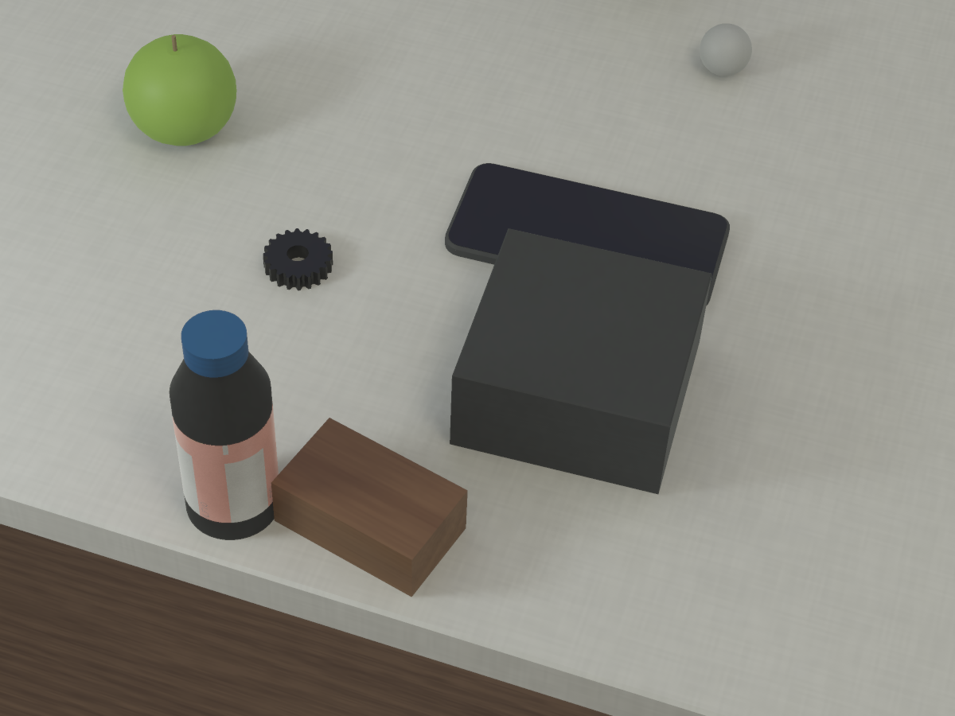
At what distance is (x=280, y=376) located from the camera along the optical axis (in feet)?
3.284

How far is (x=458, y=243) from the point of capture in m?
1.059

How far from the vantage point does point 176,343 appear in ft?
3.327

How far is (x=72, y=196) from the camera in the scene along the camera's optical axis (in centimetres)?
108.5

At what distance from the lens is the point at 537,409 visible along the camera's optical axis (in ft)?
3.058

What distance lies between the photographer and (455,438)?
96.9 centimetres

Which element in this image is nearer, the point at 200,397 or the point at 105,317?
the point at 200,397

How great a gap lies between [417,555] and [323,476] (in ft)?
0.215

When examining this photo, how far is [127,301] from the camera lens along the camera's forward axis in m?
1.033

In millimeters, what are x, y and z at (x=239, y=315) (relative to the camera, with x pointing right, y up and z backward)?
(-132, 24, -1029)

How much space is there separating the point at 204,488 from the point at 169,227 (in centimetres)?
22.5

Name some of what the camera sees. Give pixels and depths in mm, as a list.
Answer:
- gear (302, 269): 1040 mm
- block (370, 506): 907 mm

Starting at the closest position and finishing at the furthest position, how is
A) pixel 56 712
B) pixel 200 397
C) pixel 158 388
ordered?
1. pixel 200 397
2. pixel 158 388
3. pixel 56 712

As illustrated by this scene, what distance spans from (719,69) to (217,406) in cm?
45.3

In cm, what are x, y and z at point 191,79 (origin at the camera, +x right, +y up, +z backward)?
(-16.5, 16.1, -107.2)

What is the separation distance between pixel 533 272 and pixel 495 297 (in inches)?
1.07

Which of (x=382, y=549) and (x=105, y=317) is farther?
(x=105, y=317)

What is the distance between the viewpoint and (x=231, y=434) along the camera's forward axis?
0.867 meters
